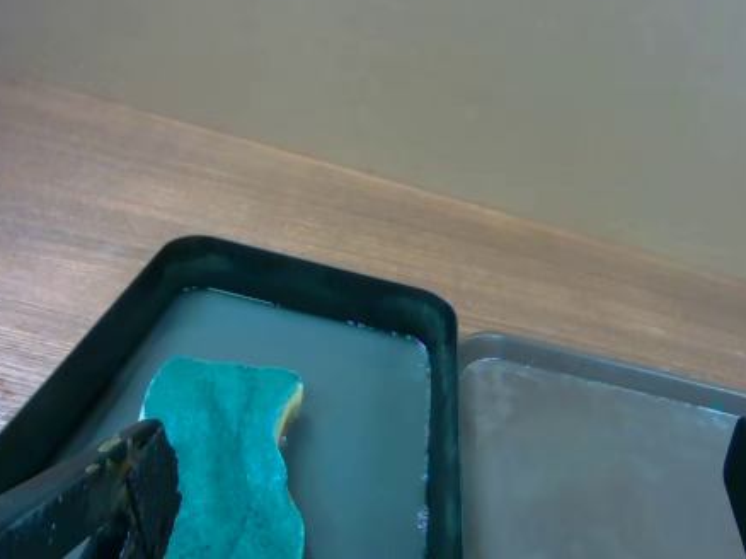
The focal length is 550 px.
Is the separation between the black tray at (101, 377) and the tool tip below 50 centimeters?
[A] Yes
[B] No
[A] Yes
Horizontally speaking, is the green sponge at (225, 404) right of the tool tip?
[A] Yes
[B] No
[B] No
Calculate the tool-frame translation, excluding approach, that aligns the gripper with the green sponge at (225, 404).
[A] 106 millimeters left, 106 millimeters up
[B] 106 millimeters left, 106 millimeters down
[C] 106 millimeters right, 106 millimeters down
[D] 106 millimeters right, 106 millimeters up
[B] 106 millimeters left, 106 millimeters down
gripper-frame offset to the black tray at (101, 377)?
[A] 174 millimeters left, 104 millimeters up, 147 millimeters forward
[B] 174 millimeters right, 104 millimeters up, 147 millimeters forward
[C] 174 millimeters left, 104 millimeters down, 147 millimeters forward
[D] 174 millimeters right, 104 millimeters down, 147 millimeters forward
[C] 174 millimeters left, 104 millimeters down, 147 millimeters forward
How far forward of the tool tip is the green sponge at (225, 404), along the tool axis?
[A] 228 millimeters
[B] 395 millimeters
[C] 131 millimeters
[C] 131 millimeters
